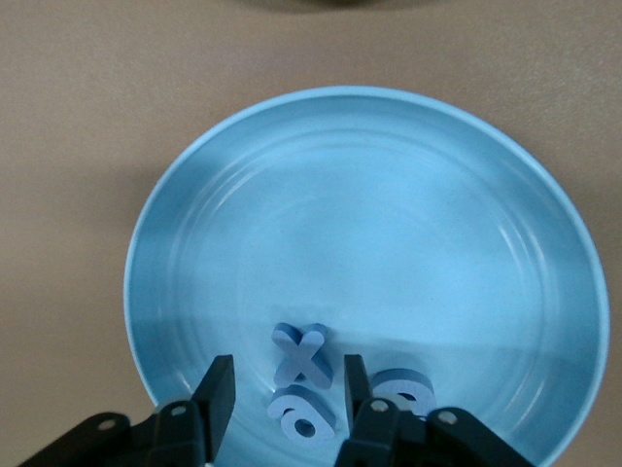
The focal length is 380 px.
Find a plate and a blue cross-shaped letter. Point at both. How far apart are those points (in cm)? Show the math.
Plate: pixel (372, 213), depth ≈ 17.0 cm
Blue cross-shaped letter: pixel (301, 347), depth ≈ 18.3 cm
Offset across the image ≈ 7.2 cm
Depth offset = 18.3 − 17.0 = 1.3 cm
Straight-line distance = √(offset across the image² + depth offset²) = √(7.2² + 1.3²) = 7.3 cm
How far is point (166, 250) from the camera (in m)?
0.179
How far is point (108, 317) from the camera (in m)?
0.217
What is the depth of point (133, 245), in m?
0.167
